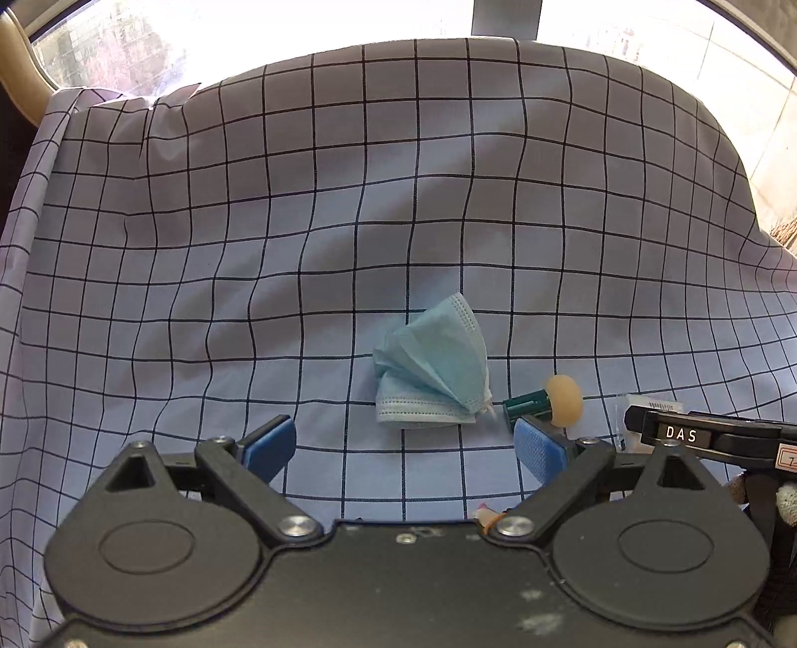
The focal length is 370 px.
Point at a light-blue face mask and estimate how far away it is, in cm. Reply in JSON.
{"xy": [430, 363], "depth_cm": 25.6}
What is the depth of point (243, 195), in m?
0.25
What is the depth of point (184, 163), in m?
0.23
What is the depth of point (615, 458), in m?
0.09
